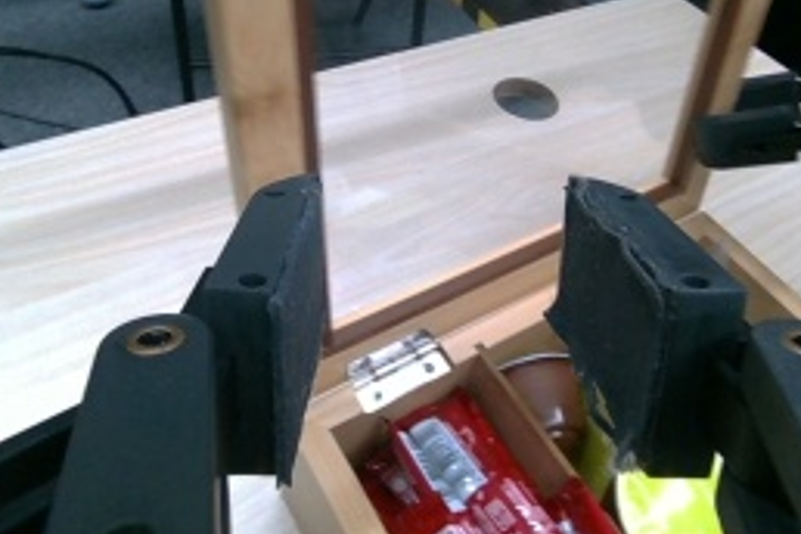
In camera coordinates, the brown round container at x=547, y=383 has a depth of 275 mm.
